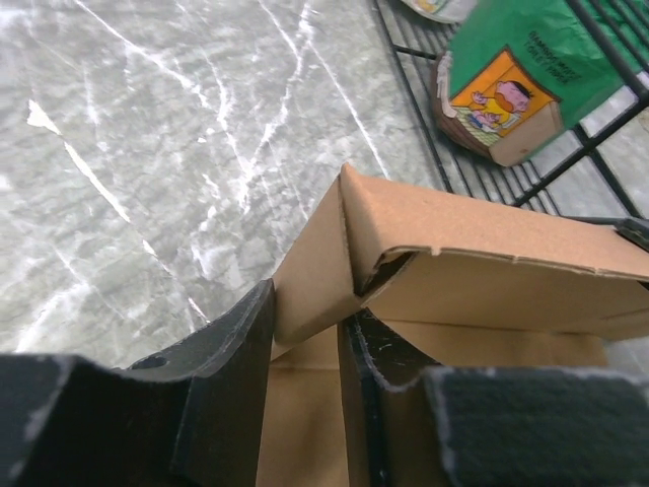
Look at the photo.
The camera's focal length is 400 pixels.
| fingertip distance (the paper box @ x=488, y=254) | 3.1 in. |
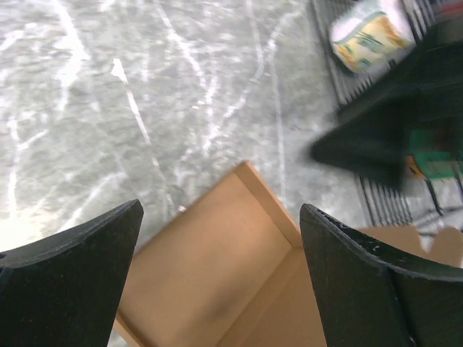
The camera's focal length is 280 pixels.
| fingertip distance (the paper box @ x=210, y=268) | 7.0 in. |
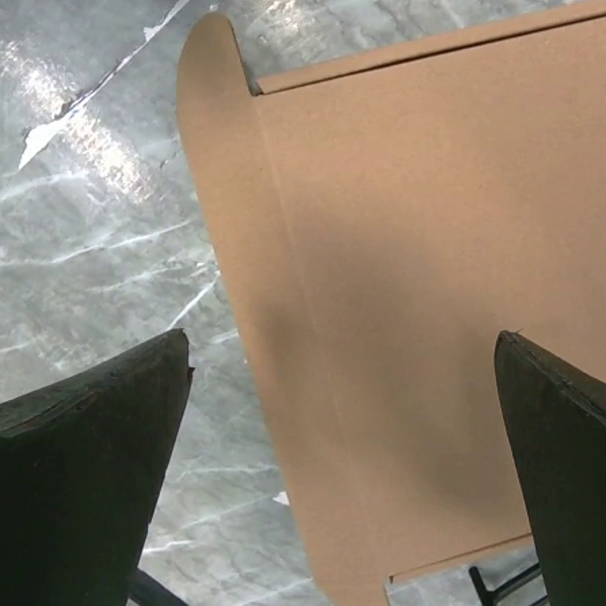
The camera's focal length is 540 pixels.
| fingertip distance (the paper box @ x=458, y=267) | 2.4 in. |
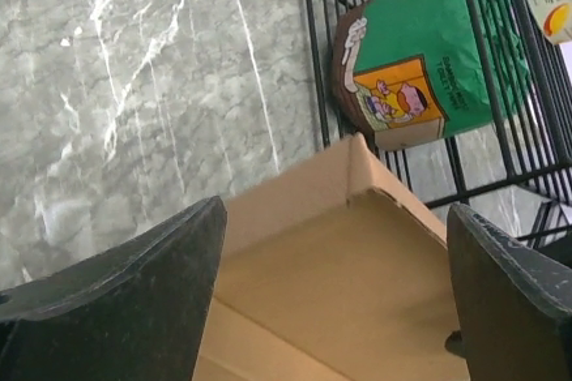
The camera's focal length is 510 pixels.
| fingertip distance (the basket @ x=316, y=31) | 11.5 in. |
